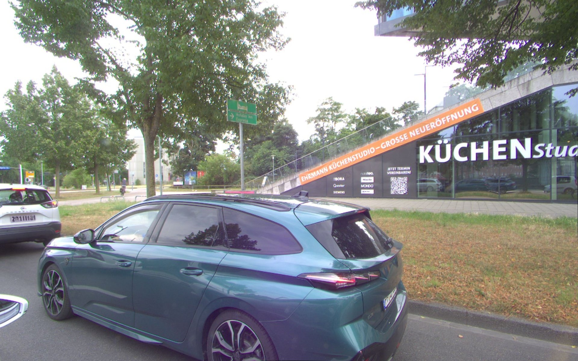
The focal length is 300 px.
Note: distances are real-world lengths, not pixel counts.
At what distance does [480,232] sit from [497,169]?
9674 millimetres

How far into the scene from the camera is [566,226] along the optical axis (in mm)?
8036

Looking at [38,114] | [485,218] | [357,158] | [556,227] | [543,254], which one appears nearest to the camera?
[543,254]

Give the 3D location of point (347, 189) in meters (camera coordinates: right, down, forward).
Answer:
(3.94, 0.26, 19.93)

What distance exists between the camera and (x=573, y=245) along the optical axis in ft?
19.9

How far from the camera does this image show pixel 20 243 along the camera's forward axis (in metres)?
7.90

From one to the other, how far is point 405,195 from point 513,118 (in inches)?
461

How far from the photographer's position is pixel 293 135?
56.1 meters

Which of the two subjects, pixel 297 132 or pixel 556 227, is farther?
pixel 297 132

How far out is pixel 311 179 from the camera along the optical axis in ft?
70.7

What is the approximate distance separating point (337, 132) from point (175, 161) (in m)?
34.9

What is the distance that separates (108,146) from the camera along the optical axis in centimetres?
3633

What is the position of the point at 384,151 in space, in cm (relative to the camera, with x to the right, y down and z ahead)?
(594, -208, 1840)

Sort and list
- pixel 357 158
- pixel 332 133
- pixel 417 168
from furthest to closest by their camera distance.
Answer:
pixel 332 133, pixel 357 158, pixel 417 168

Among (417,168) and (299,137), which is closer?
(417,168)

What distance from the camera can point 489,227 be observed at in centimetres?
812

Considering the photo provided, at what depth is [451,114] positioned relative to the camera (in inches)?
639

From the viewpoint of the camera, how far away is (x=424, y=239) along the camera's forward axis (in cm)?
687

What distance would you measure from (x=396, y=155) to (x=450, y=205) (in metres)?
4.86

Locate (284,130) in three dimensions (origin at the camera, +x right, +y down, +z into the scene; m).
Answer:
(-0.85, -9.91, 54.57)

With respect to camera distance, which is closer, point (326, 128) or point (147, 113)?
point (147, 113)

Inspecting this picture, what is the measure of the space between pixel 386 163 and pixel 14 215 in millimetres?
17024

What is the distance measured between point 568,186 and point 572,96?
23.9m
